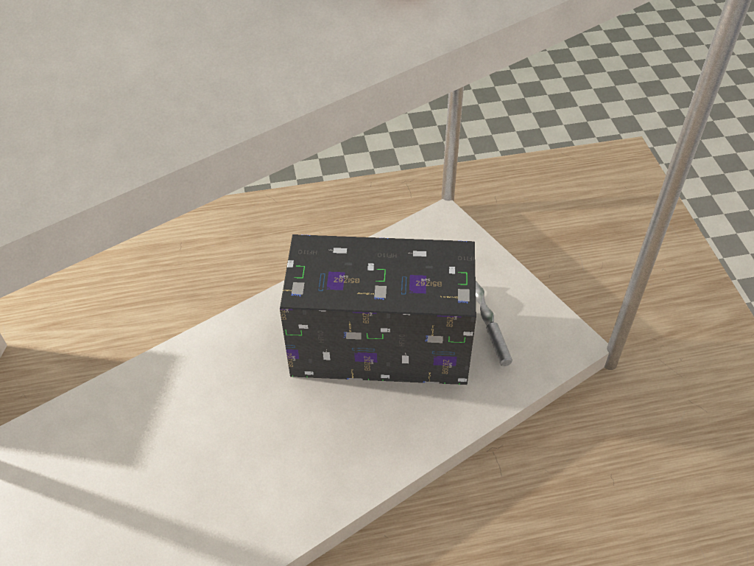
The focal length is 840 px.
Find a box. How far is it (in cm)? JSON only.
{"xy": [379, 309], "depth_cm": 51.5}
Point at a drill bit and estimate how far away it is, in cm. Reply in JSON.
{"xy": [492, 329], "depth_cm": 58.8}
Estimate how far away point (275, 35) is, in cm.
29.6
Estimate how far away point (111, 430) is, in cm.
54.9
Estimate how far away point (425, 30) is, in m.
0.30
